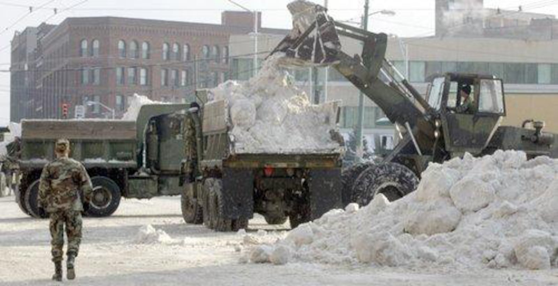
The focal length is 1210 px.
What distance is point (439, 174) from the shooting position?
17562 mm

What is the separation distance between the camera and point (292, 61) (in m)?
24.3

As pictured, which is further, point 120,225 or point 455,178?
point 120,225

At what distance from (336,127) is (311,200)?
149 cm

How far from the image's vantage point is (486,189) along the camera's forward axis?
17.0 metres

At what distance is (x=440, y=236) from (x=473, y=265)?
116 centimetres

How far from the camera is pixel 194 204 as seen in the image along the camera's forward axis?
26.4m

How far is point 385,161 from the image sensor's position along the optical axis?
25.0 m

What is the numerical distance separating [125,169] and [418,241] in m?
15.4

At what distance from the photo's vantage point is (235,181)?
883 inches

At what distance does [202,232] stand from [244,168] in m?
1.67

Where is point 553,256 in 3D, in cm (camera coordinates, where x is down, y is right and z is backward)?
(140, 339, -1498)

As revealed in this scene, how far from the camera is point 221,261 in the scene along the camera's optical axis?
16.5 metres

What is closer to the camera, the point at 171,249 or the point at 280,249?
the point at 280,249

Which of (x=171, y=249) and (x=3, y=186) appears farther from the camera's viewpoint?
(x=3, y=186)

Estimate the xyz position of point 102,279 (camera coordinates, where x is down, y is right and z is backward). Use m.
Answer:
(1.57, -2.04, -13.98)

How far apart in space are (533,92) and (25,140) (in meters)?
51.0

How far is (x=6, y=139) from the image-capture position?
152 ft

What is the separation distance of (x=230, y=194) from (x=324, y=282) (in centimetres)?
906

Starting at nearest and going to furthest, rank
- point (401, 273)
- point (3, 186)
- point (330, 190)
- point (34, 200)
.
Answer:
point (401, 273) < point (330, 190) < point (34, 200) < point (3, 186)

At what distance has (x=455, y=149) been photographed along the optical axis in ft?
81.4

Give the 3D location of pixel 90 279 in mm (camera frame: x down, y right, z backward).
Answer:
(1571, -2162, -13922)

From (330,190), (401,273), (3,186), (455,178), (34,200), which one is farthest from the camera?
(3,186)
